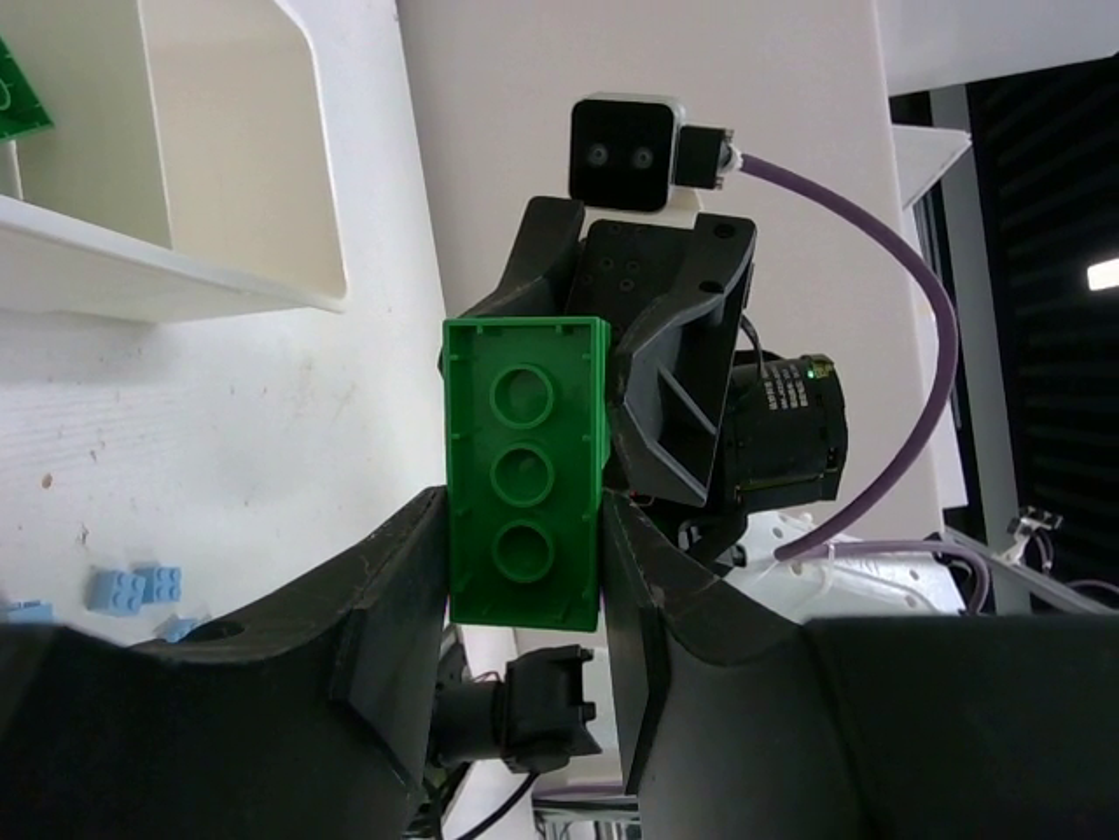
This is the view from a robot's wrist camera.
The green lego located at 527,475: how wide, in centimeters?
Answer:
About 3.2 cm.
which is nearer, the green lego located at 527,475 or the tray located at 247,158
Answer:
The green lego.
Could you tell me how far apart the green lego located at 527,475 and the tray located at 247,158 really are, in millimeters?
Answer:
About 275 mm.
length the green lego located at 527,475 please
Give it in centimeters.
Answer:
About 6.4 cm.
